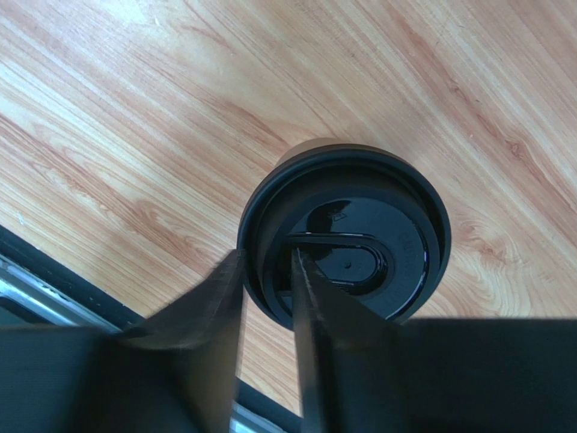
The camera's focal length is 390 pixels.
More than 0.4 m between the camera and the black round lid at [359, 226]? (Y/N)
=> N.
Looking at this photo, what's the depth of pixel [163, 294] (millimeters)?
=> Approx. 276 mm.
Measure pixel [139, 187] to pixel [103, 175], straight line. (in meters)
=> Approx. 0.023 m.
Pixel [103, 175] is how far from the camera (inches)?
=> Approx. 9.4 in.
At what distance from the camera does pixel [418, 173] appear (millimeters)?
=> Approx. 152 mm.
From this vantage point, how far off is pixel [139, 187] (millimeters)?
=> Approx. 244 mm.
